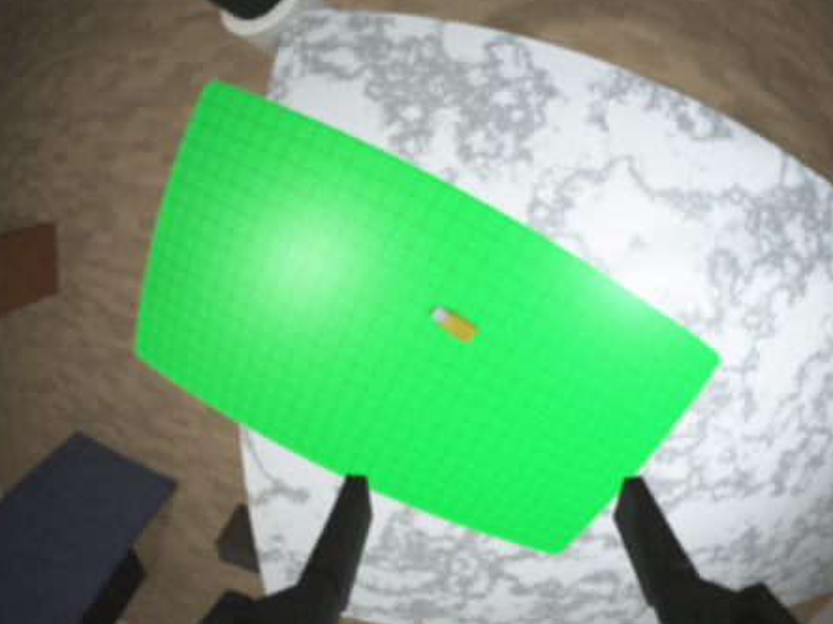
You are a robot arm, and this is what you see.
If the gripper were to line up with the USB stick, would it shift left or right?
Answer:
left
What lateral offset separates the surface at [548, 416] from the gripper's fingertips (millimetres)?
Answer:
right: 71
my fingertips and the surface at [489, 502]: how far apart (millimetres)? Leave out the unit.
Answer:
356
What distance along the pointing axis separates the jaws from the USB stick (millimetres)? Leave out the unit.
Answer:
247
From the fingertips, how far forward (along the gripper axis) is the surface at [486, 145] (millimetres)? Leave out the unit.
Answer:
251
What's the along-axis gap between the gripper tips and the surface at [548, 416] (millimetres)? Leave out the unit.
Answer:
261
